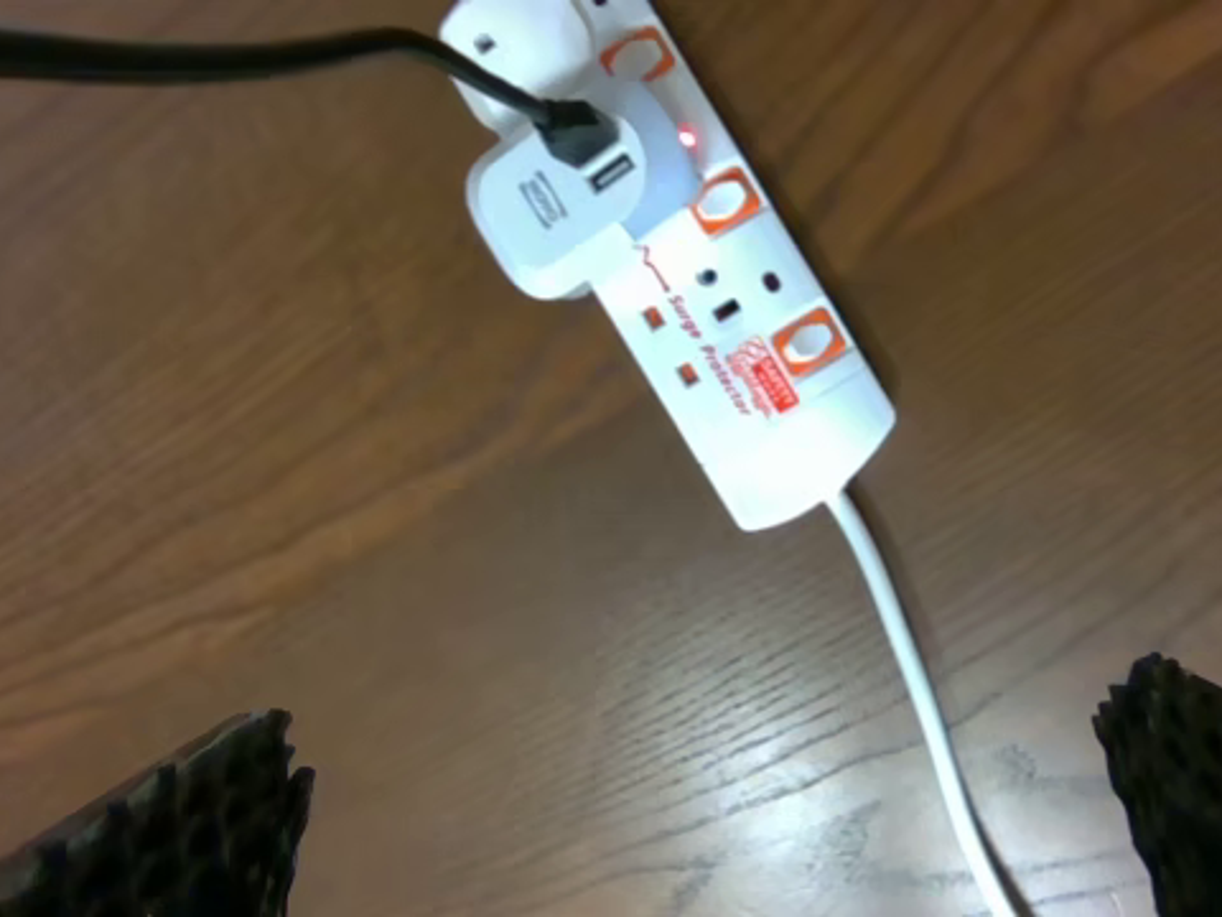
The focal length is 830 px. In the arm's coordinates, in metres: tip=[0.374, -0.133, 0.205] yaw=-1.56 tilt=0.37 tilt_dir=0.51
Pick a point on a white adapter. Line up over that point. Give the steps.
White adapter: pixel (653, 227)
Going straight down, the gripper lands at: (775, 503)
Gap right in the picture: about -0.037 m
Gap up in the picture: about 0.086 m
Picture right, in the arm's axes = (cos(yaw), sin(yaw)) = (cos(-1.56), sin(-1.56)) = (0.011, -1.000)
Picture up, in the arm's axes = (-sin(yaw), cos(yaw)) = (1.000, 0.011)
Move = gap right * picture right + gap up * picture up = -0.037 * (0.011, -1.000) + 0.086 * (1.000, 0.011) = (0.086, 0.038) m
Target = tip + move = (0.374, -0.133) + (0.086, 0.038) = (0.460, -0.095) m
Distance to move = sqrt(0.086^2 + 0.038^2) = 0.094 m
Lined up already (within 0.02 m)? 0.094 >= 0.02, so no
